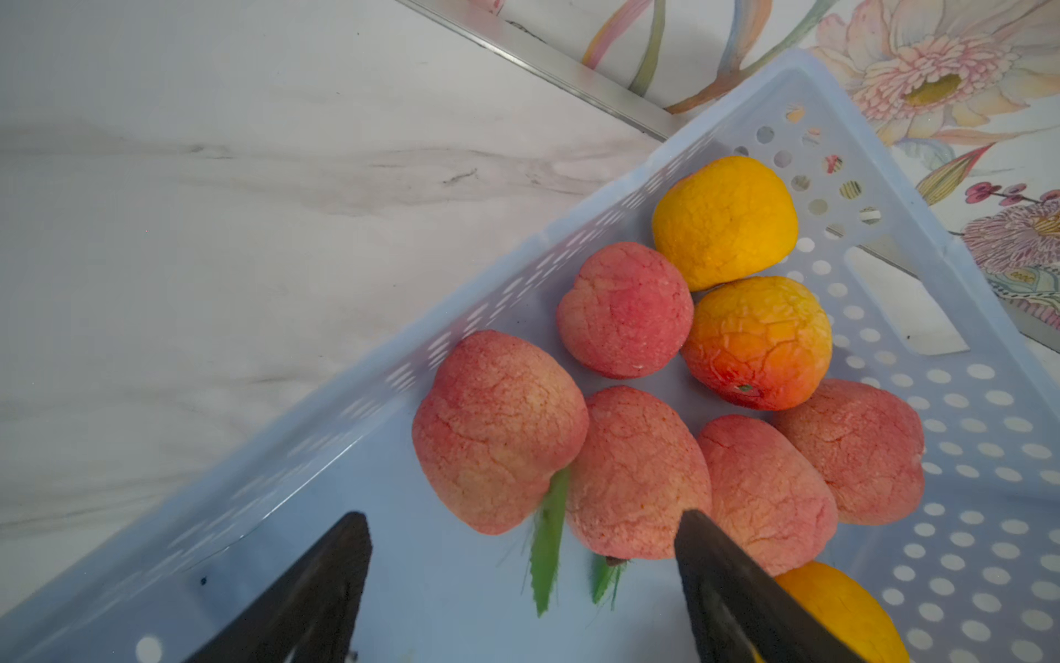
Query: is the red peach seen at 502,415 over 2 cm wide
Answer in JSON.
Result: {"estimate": true}
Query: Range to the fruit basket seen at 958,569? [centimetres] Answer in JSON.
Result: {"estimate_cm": 19}
